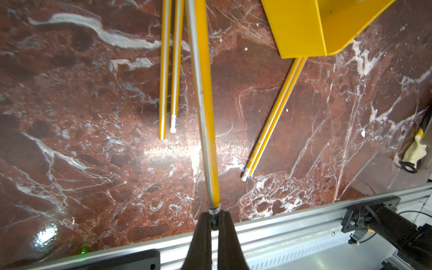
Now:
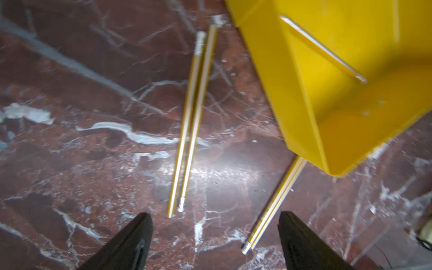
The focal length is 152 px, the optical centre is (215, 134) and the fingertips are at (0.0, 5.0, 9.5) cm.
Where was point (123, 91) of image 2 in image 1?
out of view
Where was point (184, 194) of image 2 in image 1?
[175, 114]
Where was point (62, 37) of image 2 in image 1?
out of view
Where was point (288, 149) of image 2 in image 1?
[281, 59]
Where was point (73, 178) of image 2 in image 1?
[38, 92]
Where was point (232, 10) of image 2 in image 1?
out of view
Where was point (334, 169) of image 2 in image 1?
[331, 46]
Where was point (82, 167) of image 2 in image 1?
[48, 77]
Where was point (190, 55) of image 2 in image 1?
out of view
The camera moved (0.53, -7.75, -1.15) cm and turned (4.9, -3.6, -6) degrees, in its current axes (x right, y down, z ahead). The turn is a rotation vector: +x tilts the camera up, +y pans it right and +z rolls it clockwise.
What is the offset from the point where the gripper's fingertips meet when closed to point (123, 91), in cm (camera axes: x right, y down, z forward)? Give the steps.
Match in image 1: out of view, so can't triangulate
Depth by eye ≈ 14.0 cm
Right of the camera ≈ -8.4 cm
Down from the camera ≈ -3.7 cm
Offset = (right, down, depth) - fingertips = (-8.4, -3.7, 14.0) - (0.0, 5.0, 9.5) = (-8.4, -8.7, 4.5) cm
Between the fingers? no
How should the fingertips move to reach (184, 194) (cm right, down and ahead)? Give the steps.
Match in image 1: (175, 114)
Lens distortion: small
With the camera's turn undone = (175, 114) rotated by (-4.9, 3.6, 6) degrees = (187, 124)
Shift in y = 124 - 194 = -70 px
Pixels from centre = 124 - 134 = -10 px
Depth = (focal length * move down - pixels from centre * move ahead) / shift = (152 * (-7.75) - (-10) * (-1.15)) / (-70) = (-1178 - 11.5) / (-70) = -1189.5 / (-70) = 17.0 cm
Right of the camera ≈ -3.5 cm
Down from the camera ≈ 6.3 cm
Offset = (right, down, depth) - fingertips = (-3.5, 6.3, 17.0) - (0.0, 5.0, 9.5) = (-3.5, 1.3, 7.5) cm
Between the fingers? no
